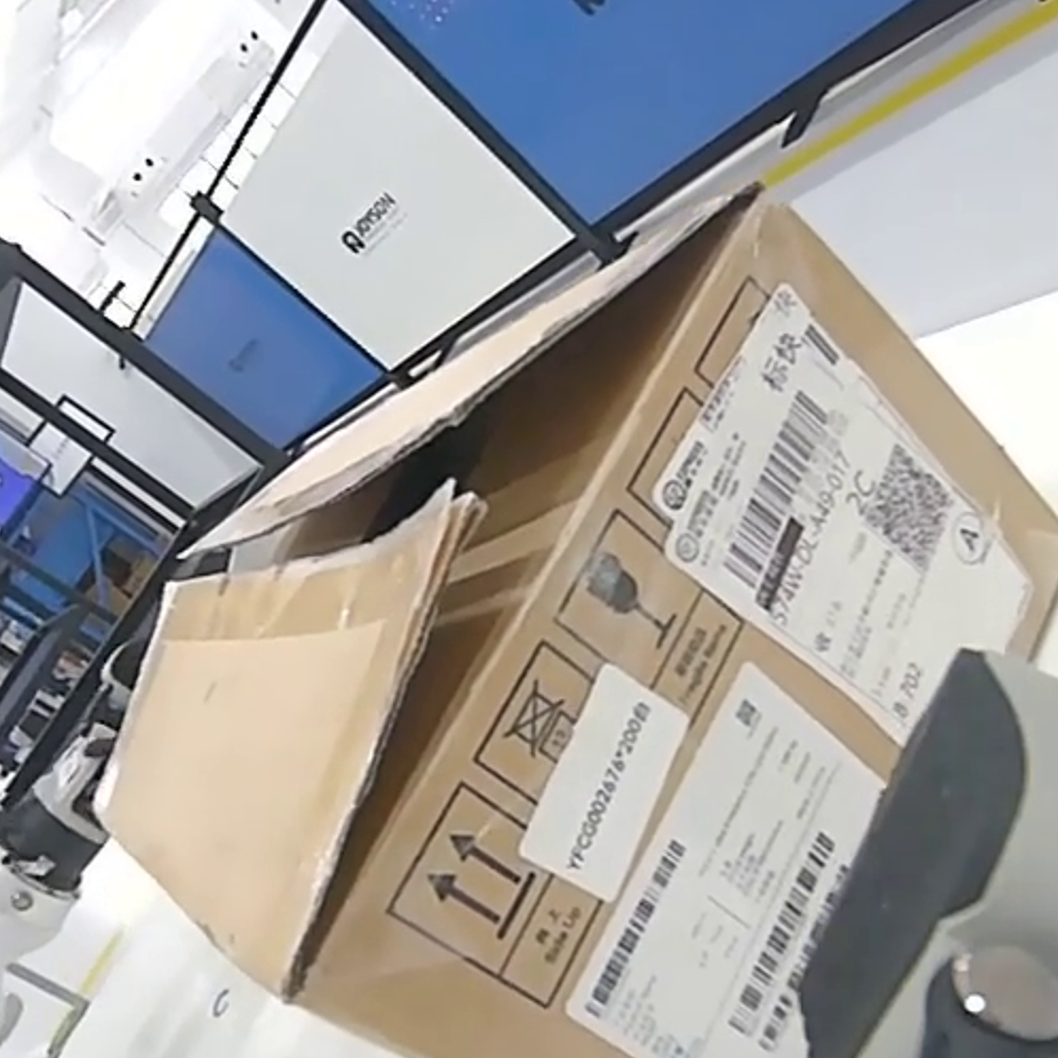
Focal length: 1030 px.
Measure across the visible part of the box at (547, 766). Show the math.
Physical size ≈ 23.1 cm
Endpoints: (400, 1051), (821, 243)
Apparent size = √((821 - 400)² + (1051 - 243)²) = 911 px
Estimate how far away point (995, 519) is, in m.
0.305
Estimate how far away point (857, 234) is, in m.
2.056
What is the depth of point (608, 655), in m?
0.244
